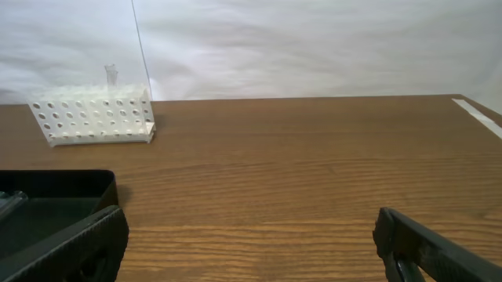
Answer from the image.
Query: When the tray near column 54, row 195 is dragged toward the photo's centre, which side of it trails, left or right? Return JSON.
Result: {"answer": "left"}
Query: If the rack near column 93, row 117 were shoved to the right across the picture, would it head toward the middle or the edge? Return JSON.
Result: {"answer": "the middle"}
